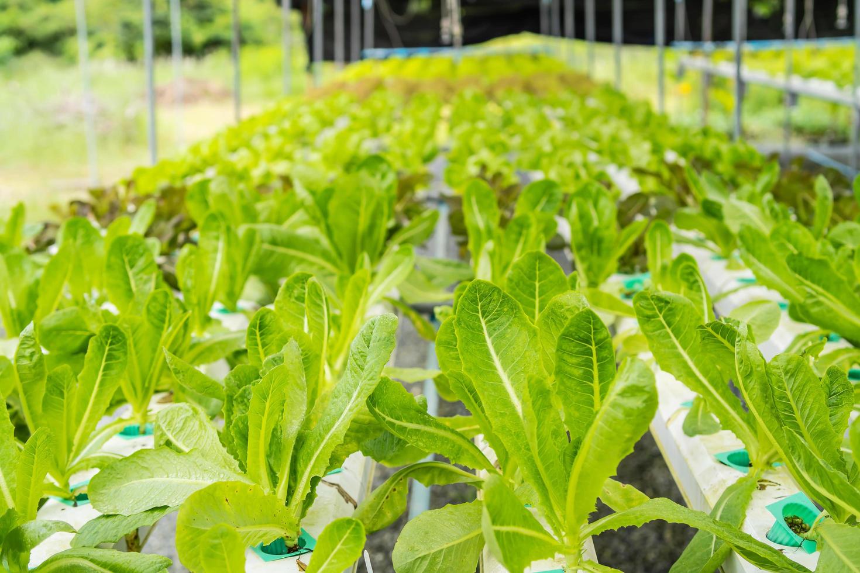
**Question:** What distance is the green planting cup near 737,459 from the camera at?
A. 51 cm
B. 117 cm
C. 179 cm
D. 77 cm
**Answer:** B. 117 cm

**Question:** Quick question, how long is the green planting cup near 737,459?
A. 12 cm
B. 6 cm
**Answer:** B. 6 cm

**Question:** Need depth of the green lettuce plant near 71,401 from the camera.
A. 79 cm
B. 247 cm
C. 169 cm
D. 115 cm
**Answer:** D. 115 cm

